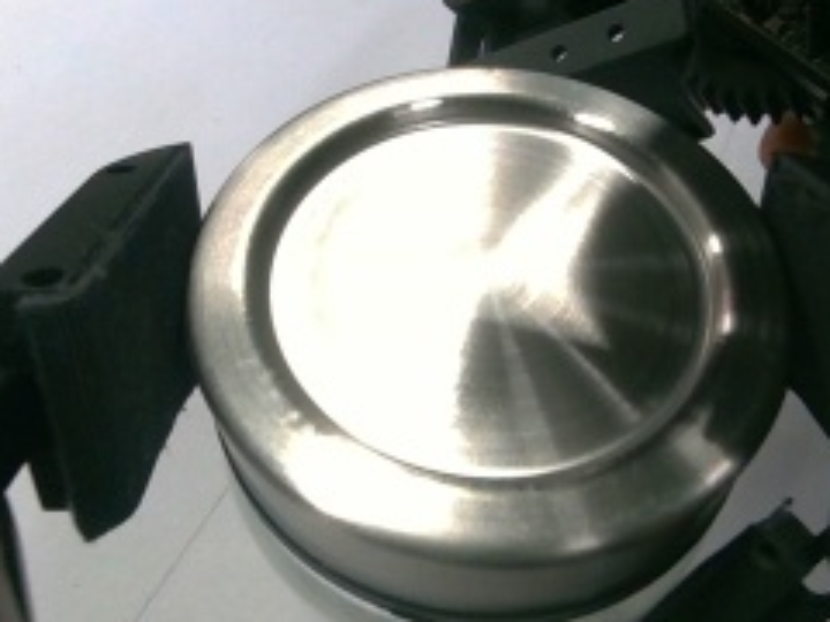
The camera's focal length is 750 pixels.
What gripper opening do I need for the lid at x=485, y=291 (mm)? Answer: 67 millimeters
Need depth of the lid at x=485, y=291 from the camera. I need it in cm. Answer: 8.9 centimeters
